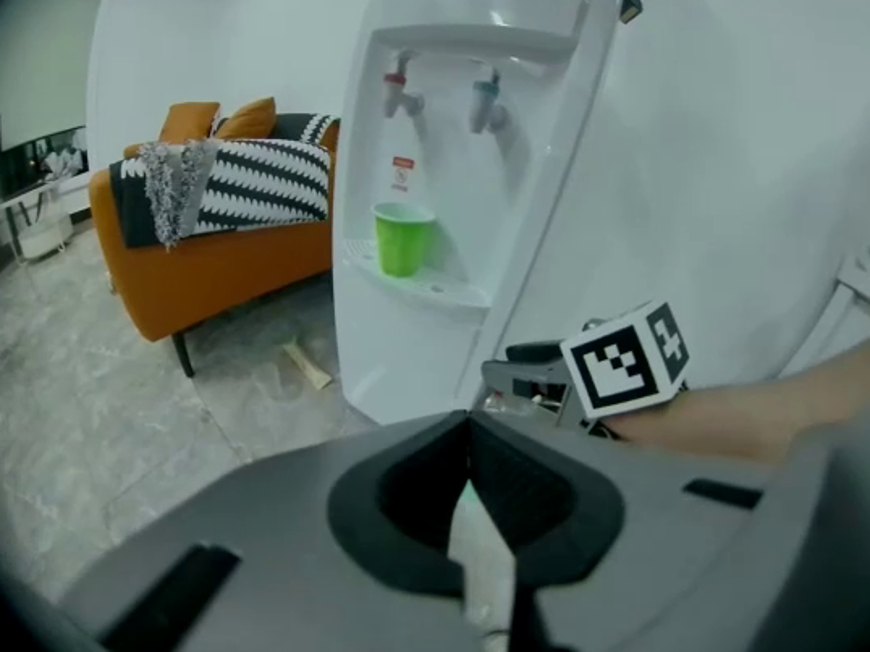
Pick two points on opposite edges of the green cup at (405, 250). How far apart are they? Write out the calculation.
Actual size ≈ 9.2 cm
Edges: (405, 204), (405, 277)
Size in the image = 277 - 204 = 73 px
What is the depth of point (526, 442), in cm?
7.1
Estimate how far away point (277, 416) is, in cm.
47.1
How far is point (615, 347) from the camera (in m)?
0.157
